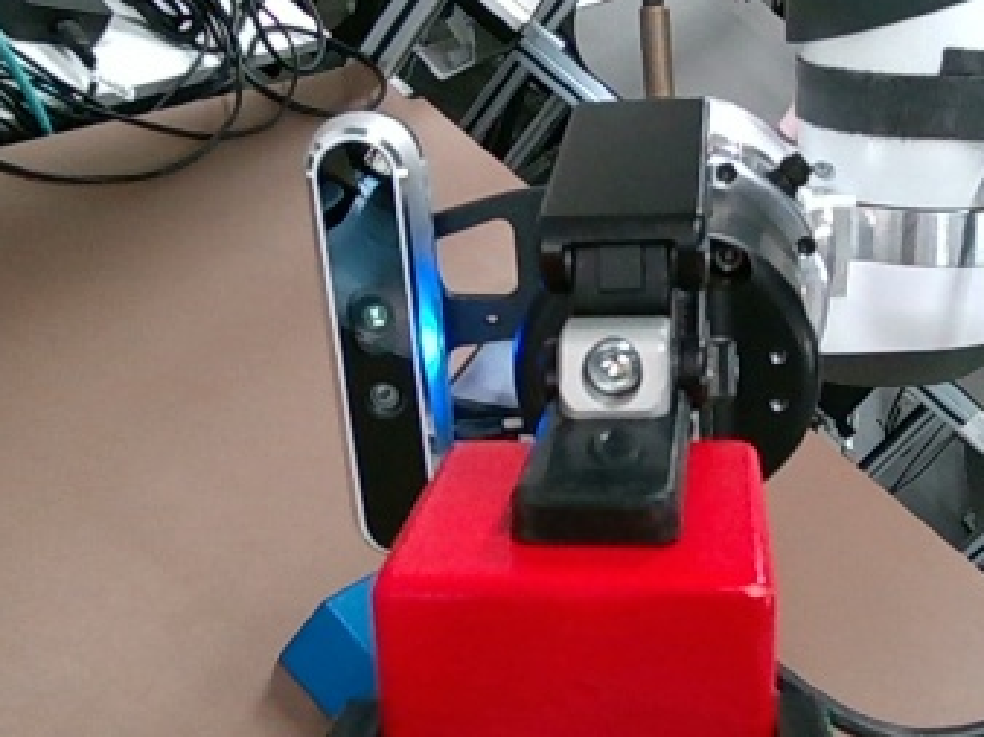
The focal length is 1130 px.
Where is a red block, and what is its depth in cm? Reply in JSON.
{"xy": [577, 694], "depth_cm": 13.4}
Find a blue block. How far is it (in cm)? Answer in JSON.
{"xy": [333, 651], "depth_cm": 57.9}
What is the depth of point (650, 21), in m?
0.332
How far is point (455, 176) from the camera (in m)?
1.203
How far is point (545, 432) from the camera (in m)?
0.152
